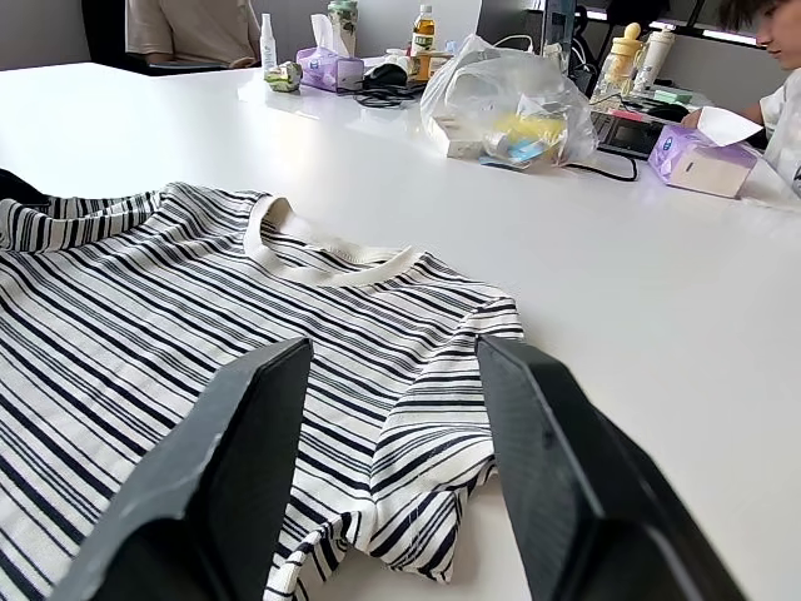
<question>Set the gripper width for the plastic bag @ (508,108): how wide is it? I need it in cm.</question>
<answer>About 16.7 centimeters</answer>
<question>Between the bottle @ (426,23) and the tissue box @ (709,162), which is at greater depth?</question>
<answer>The bottle</answer>
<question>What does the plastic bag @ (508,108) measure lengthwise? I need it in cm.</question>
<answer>About 27.3 centimeters</answer>
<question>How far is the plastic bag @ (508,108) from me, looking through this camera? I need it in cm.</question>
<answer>About 58.3 centimeters</answer>
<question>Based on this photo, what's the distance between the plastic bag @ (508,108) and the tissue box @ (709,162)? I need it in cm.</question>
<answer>About 30.5 centimeters</answer>
